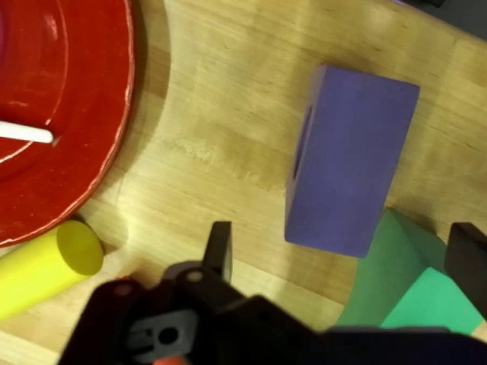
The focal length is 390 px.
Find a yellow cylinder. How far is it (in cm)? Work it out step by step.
Pixel: (35, 271)
Opposite edges: (20, 247), (48, 298)
Span in the image = sqrt((48 - 20)^2 + (298 - 247)^2) = 58 px
Real span: about 3.6 cm
Distance = focal length * real span / span in the image = 390 * 3.6 / 58 = 24.2 cm
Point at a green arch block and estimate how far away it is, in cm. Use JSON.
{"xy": [390, 273], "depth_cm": 19.6}
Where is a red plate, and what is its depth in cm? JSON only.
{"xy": [92, 139], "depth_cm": 22.4}
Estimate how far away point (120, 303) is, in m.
0.100
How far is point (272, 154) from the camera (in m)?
0.237
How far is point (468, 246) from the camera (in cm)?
14.4
